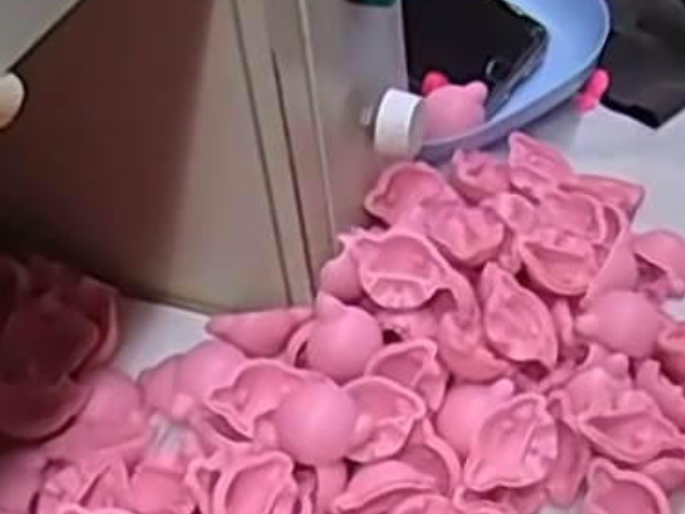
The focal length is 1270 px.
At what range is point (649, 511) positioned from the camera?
42.2 cm

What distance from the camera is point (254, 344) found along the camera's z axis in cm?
47.4

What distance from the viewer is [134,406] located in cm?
47.1

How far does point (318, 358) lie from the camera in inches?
18.24

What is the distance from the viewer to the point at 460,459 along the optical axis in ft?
1.458

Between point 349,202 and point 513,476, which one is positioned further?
point 349,202

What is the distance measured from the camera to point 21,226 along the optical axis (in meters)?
0.512

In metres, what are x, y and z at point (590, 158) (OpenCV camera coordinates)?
(0.113, -0.045, 0.569)

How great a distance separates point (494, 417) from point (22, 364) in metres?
0.168

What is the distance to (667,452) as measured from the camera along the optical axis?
433 mm

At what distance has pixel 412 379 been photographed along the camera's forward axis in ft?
1.485

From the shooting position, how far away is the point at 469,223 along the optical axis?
0.504m

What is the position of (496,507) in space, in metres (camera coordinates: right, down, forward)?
(0.052, 0.084, 0.426)

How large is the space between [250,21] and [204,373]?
0.128m

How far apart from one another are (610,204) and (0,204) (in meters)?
0.244

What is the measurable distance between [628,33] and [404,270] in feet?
0.726

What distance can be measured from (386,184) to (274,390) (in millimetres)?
107

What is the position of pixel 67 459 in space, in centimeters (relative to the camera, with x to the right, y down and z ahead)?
(-9.1, 6.8, 44.6)

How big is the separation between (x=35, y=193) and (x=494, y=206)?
0.575 feet
